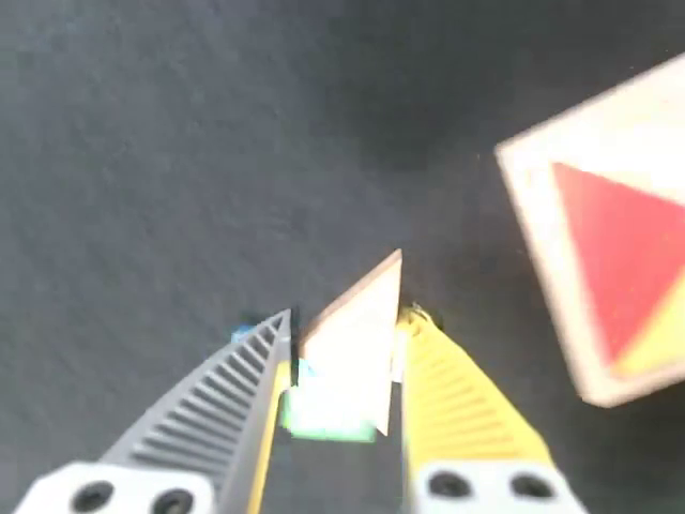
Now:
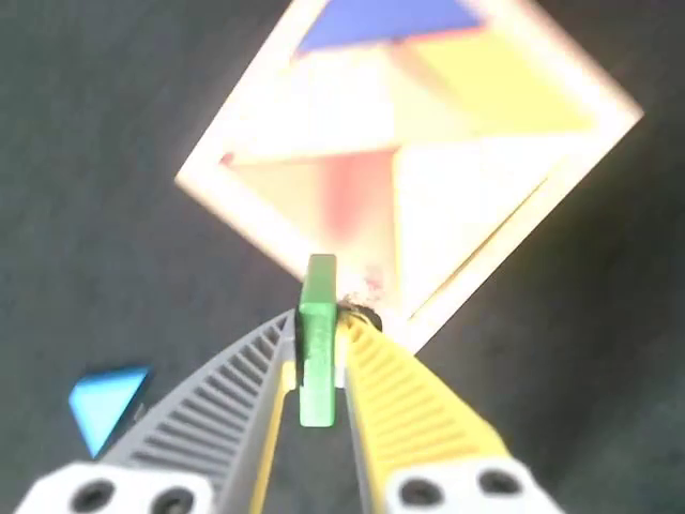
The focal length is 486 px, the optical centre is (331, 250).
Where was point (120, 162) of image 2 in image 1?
[440, 115]
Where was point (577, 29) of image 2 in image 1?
out of view
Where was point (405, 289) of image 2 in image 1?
[641, 357]
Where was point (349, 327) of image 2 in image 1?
moved
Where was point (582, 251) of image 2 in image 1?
out of view
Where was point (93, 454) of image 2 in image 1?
hidden
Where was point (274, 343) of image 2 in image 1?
on the gripper
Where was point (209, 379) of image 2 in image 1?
on the gripper
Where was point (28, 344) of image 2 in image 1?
[188, 276]
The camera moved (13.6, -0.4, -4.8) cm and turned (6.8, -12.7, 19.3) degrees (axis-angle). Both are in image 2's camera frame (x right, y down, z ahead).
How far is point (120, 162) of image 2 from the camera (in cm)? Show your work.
In image 1: (440, 115)
Lens distortion: small
Corrected for the turn = (440, 115) rotated by (-6.8, 12.7, -19.3) degrees = (509, 120)
Shift in x = 509 - 120 = 389 px
Pixels from centre = 509 - 331 = 178 px
Depth = (focal length · move right - pixels from centre · move ahead) / shift = (486 · 13.6 - 178 · (-4.8)) / 389 = (6609.6 - (-854.4)) / 389 = 7464 / 389 = 19.2 cm
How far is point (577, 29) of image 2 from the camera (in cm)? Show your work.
In image 1: out of view, so can't triangulate
Estimated depth ≈ 16.6 cm
